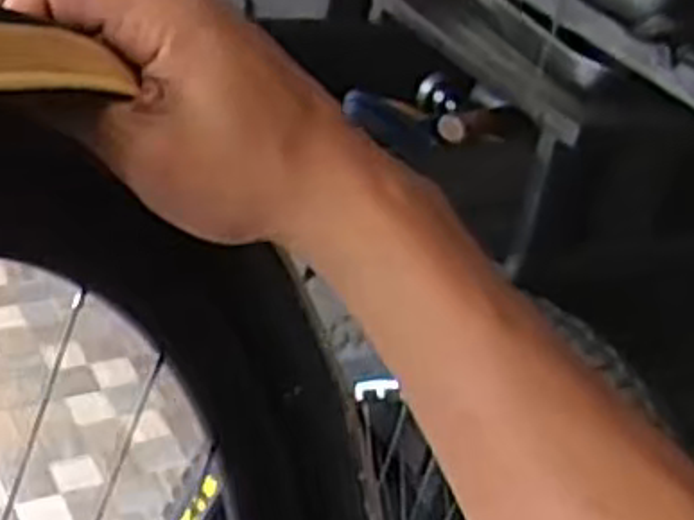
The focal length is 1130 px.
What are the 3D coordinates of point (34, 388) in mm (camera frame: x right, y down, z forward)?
(-500, 206, 1782)

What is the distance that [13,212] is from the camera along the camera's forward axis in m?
0.37

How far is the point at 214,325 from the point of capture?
0.51m

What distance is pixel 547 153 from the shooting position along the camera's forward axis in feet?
3.50

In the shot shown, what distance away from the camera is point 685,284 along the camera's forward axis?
131.3cm

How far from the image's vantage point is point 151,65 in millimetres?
355

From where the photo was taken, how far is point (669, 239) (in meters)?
1.31

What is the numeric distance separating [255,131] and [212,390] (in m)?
0.20

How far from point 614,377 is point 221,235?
0.63 m

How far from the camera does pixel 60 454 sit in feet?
5.38

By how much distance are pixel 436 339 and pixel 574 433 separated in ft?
0.17

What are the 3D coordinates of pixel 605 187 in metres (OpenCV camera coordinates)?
(0.289, -0.081, 1.303)

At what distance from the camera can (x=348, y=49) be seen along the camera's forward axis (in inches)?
53.80

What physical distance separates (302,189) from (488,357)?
0.08m

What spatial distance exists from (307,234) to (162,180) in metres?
0.05

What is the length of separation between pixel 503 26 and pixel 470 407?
891 millimetres

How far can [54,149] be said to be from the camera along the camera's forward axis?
1.199ft

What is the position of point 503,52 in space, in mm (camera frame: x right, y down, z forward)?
(156, -209, 1164)
